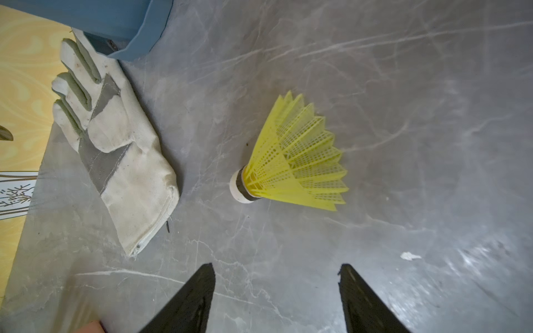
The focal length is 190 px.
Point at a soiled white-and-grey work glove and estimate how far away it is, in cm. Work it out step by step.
Location: (100, 118)
Opposite edges: (61, 44), (160, 227)
Span in the image = √((160 − 61)² + (227 − 44)²) = 208 px
Actual span ≈ 26.5 cm
Depth = focal length × actual span / span in the image = 190 × 26.5 / 208 = 24.2 cm
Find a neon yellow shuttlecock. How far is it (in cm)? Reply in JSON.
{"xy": [302, 156], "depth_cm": 13.0}
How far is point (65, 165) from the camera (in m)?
0.29
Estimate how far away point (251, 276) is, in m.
0.16
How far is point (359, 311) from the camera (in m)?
0.07
